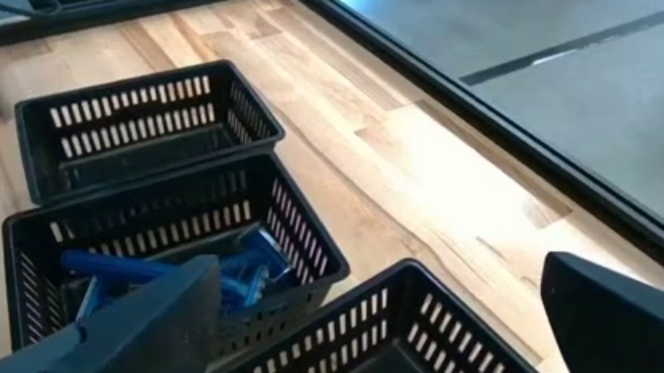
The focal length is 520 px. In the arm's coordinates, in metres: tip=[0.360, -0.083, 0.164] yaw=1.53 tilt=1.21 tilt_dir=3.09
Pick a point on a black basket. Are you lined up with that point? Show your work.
Black basket: pixel (111, 133)
Where the gripper would land if lowered straight down: below the picture
Error right in the picture ≈ -0.184 m
Error up in the picture ≈ 0.253 m
Picture right, in the arm's axes = (cos(yaw), sin(yaw)) = (cos(1.53), sin(1.53)) = (0.041, 0.999)
Picture up, in the arm's axes = (-sin(yaw), cos(yaw)) = (-0.999, 0.041)
Move = error right × picture right + error up × picture up = -0.184 × (0.041, 0.999) + 0.253 × (-0.999, 0.041) = (-0.260, -0.173) m
Target = tip + move = (0.360, -0.083) + (-0.260, -0.173) = (0.100, -0.256) m
Distance to move = √((-0.260)² + (-0.173)²) = 0.312 m
Lined up (within 0.02 m)? 0.312 ≥ 0.02, so no
